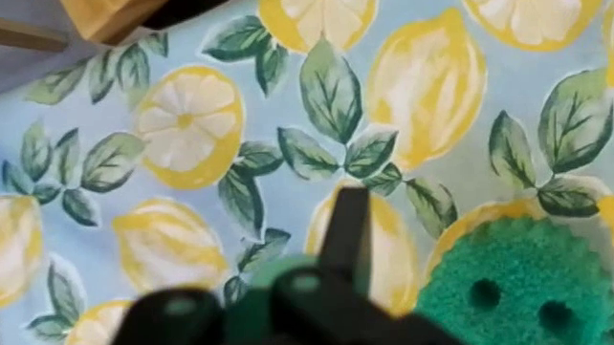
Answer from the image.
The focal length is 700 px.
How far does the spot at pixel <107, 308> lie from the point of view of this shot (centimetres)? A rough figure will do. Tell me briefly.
I'd estimate 47 centimeters.

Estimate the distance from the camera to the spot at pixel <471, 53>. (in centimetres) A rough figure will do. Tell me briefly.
Around 37 centimeters.

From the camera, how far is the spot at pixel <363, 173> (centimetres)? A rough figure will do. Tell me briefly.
The spot at pixel <363, 173> sits about 40 centimeters away.

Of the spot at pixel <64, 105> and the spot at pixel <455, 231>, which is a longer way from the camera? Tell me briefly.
Looks like the spot at pixel <64, 105>.

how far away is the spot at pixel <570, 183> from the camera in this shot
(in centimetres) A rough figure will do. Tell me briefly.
The camera is 35 centimeters from the spot at pixel <570, 183>.

